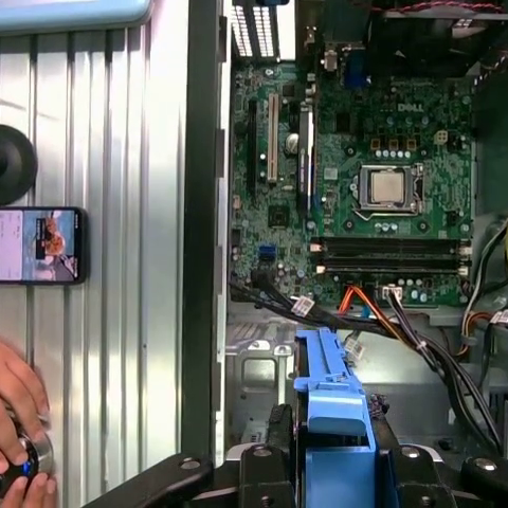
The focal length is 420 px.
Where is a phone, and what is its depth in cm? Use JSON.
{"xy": [14, 243], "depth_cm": 42.4}
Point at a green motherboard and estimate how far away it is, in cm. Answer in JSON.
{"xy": [388, 180], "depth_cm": 42.1}
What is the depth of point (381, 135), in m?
0.426
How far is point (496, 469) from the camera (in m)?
0.104
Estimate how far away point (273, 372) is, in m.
0.437
